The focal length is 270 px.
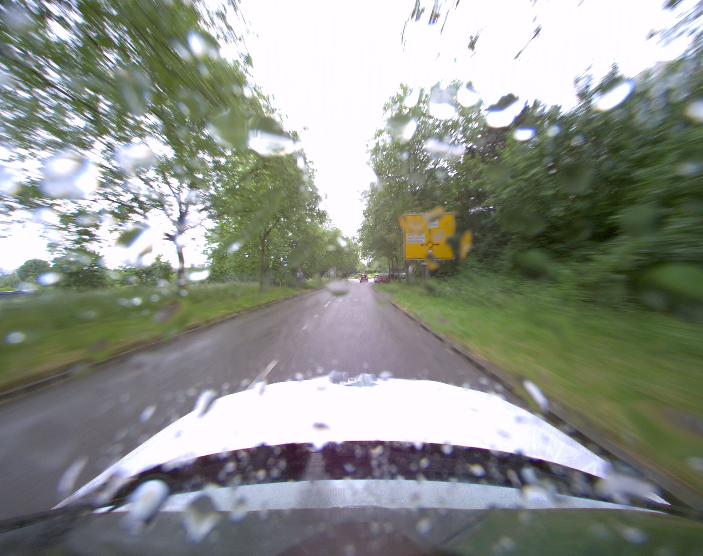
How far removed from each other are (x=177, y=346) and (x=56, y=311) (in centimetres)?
497

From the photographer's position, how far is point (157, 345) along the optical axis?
6.67 metres

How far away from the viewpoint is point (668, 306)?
20.4ft

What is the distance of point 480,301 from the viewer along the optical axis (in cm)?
1060

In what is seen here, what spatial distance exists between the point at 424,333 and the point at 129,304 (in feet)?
36.1

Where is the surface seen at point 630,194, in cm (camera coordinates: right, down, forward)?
(947, -280, 926)

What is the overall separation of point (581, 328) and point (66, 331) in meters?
11.7

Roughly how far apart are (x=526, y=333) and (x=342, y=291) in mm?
21845

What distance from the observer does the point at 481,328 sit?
633 centimetres

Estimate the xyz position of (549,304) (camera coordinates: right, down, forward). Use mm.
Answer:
(5140, 685, 7124)

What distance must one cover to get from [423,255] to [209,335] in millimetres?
11191

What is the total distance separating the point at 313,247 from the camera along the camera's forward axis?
3327 cm

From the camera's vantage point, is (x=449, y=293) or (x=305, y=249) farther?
(x=305, y=249)

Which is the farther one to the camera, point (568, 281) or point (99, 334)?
point (568, 281)

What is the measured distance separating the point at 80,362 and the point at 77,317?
4765 mm

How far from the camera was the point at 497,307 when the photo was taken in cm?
927

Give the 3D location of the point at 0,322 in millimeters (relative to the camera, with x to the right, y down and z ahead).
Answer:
(-8312, 1028, 6490)

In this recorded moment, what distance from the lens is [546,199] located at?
1249cm

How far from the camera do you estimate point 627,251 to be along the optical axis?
6.69 metres

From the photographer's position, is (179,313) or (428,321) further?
(179,313)

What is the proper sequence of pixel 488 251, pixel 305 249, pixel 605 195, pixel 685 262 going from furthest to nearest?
pixel 305 249
pixel 488 251
pixel 605 195
pixel 685 262

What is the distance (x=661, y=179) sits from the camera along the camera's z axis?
324 inches

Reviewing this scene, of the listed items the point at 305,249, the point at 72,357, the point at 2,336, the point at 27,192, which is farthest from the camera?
the point at 305,249
